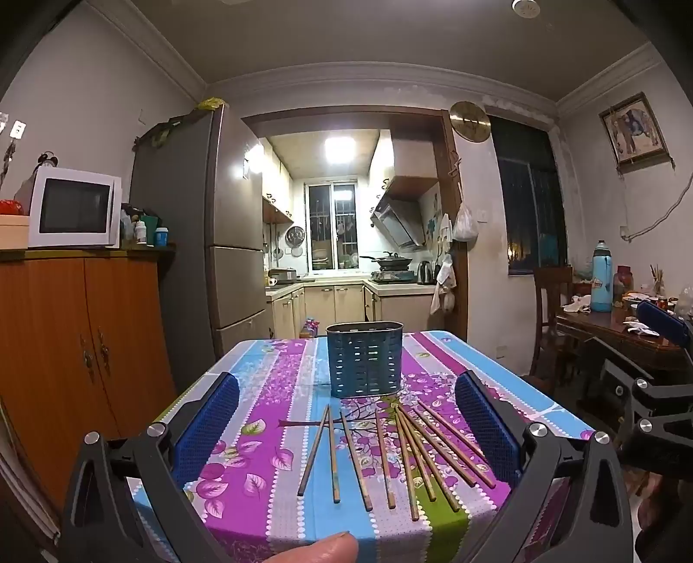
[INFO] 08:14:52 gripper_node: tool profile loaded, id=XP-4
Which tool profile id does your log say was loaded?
The log says tool profile XP-4 was loaded.
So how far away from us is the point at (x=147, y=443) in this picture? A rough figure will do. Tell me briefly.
It's roughly 6 cm from the lens.
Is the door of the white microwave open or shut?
It's shut.
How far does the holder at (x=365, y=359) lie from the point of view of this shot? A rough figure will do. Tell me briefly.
Depth: 50 cm.
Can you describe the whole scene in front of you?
A table with a colourful striped, flowered cloth holds a dark slotted container and a spread of loose chopsticks. Behind it, a wide opening leads into a lit kitchen with pale cabinets and a window. A tall fridge and a wooden cabinet with a microwave are on the left, and a cluttered wooden table with a blue bottle is on the right.
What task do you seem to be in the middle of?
I seem to be gathering the loose chopsticks on the table to put into the slotted holder.
